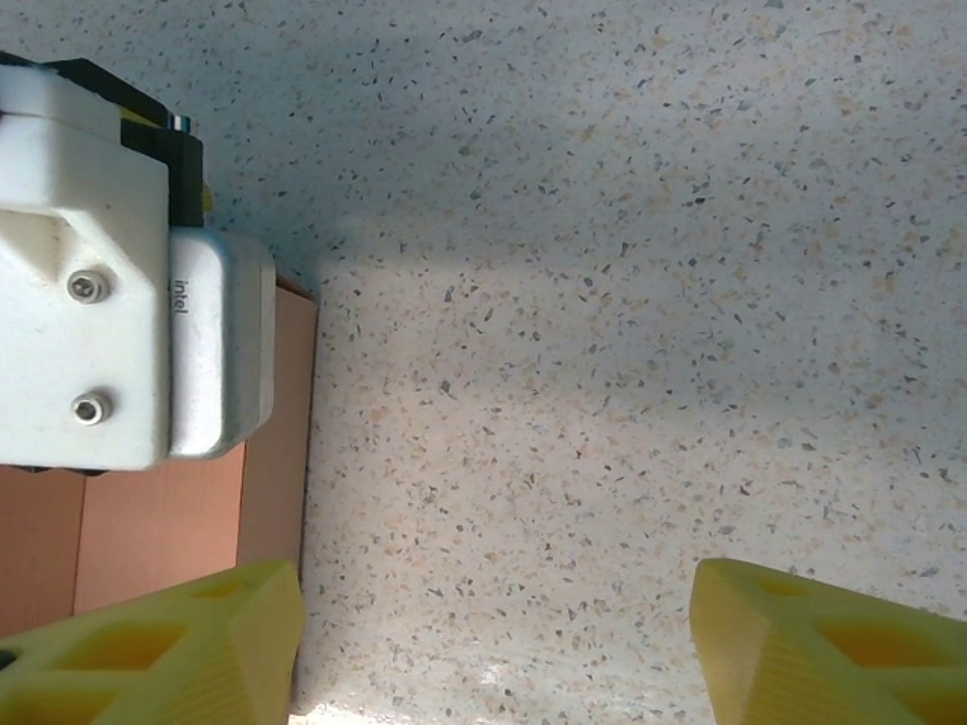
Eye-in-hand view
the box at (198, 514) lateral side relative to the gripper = left
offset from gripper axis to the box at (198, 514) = 10.8 centimetres to the left; 7.3 centimetres down
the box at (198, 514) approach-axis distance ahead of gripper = 10.3 centimetres
